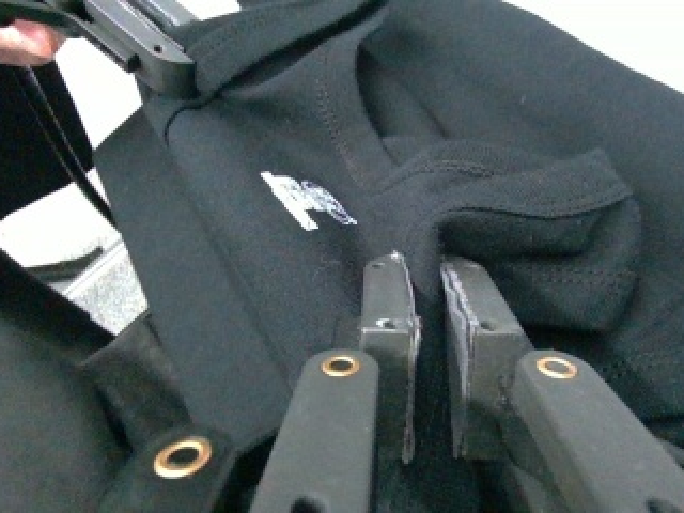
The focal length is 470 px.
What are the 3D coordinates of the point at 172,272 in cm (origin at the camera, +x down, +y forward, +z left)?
(0.7, 21.0, 7.5)

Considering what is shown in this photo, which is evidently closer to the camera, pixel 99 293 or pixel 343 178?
pixel 343 178

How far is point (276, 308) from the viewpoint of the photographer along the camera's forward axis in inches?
5.10

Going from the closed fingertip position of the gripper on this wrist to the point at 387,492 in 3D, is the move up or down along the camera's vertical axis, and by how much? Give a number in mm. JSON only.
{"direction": "down", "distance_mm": 35}

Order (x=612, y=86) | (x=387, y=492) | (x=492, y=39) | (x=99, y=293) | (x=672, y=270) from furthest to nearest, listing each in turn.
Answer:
1. (x=99, y=293)
2. (x=492, y=39)
3. (x=612, y=86)
4. (x=672, y=270)
5. (x=387, y=492)

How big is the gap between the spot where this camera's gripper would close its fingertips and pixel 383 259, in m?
0.011

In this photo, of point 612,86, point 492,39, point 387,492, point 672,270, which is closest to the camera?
point 387,492

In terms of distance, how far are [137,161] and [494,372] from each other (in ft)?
0.764

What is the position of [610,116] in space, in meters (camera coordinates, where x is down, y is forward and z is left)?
(-0.044, 0.139, -0.084)

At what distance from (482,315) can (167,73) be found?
0.487ft

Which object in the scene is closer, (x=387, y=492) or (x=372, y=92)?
(x=387, y=492)

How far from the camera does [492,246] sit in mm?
101

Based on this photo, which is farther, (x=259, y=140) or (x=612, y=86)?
(x=259, y=140)

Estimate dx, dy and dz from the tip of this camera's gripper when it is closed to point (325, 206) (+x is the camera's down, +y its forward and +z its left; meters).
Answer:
(-0.024, 0.050, 0.022)

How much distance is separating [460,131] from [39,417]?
0.221 metres

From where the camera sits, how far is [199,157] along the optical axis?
177mm

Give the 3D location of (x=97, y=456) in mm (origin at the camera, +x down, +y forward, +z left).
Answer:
(87, 208, 106)

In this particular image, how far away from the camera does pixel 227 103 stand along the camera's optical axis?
0.625 ft

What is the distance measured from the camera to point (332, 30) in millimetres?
200

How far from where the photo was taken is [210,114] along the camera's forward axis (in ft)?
0.612

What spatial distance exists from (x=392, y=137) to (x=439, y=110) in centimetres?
2.4

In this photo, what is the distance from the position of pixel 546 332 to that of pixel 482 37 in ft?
0.421

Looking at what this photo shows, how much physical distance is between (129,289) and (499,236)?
1.192 m

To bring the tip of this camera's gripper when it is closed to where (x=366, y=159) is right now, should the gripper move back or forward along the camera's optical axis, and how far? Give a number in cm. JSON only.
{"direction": "forward", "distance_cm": 6.1}

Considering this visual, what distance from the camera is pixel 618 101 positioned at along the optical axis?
14.0 cm

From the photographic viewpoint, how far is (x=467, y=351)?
0.247 feet

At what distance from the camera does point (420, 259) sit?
0.097 metres
